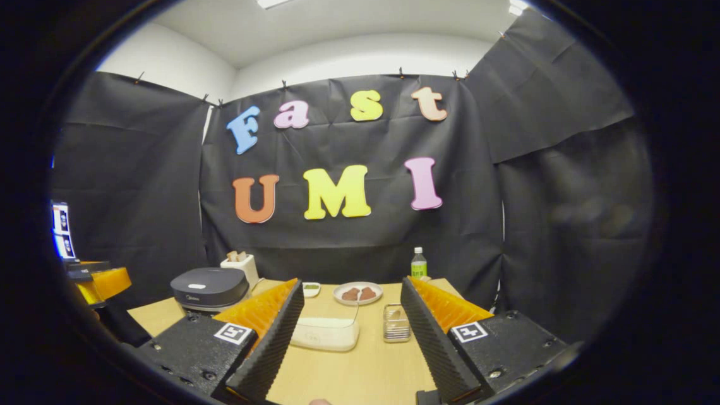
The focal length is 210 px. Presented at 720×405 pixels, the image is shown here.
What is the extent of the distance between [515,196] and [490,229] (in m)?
0.243

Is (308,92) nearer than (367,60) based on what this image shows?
Yes

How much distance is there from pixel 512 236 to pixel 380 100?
1.159 m

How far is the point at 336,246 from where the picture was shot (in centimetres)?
100.3

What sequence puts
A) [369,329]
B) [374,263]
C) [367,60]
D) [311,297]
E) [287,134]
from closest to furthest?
[369,329]
[311,297]
[374,263]
[287,134]
[367,60]

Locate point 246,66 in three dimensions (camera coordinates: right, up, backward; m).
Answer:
(-1.401, 1.953, -1.696)

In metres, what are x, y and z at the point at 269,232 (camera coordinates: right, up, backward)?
(-0.494, -0.186, -1.026)

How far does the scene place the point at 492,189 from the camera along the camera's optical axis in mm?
949

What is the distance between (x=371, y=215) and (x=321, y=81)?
3.414 ft

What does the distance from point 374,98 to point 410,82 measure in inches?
12.12

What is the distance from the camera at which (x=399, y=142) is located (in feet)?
3.451

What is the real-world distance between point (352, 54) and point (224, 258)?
2136mm

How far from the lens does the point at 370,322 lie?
1.708 ft

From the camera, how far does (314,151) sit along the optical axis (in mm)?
1083

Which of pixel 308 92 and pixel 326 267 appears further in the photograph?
pixel 308 92

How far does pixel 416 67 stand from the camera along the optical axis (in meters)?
1.130

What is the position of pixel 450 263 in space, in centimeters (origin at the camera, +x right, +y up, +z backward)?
(47.7, -36.4, -95.5)

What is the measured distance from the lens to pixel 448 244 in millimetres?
968

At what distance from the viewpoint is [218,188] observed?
104.9 centimetres

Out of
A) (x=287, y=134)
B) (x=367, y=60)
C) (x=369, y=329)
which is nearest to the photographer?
(x=369, y=329)

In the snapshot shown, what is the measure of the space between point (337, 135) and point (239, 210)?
30.05 inches

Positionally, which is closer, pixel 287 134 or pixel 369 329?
pixel 369 329

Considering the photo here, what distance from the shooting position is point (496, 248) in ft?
2.989
